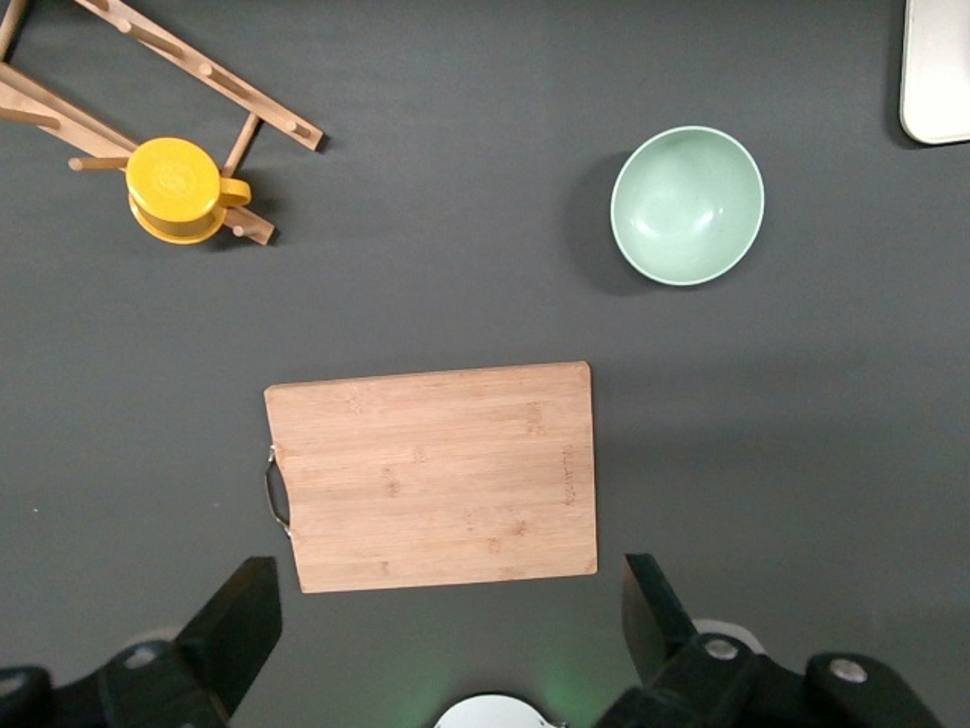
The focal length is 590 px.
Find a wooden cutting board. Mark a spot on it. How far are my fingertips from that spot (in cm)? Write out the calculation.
Where the fingertips would meet: at (452, 592), depth ≈ 16.4 cm
Wooden cutting board: at (446, 476), depth ≈ 61.4 cm
Ahead = object depth - fingertip depth = 61.4 - 16.4 = 45.0 cm
Right of the fingertips ≈ -3.5 cm
Down from the fingertips ≈ 4.9 cm
Total distance = √(ahead² + right² + down²) = √(45.0² + (-3.5)² + 4.9²) = 45.4 cm
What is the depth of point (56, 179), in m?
0.553
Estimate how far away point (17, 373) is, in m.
0.598
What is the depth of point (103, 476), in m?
0.626
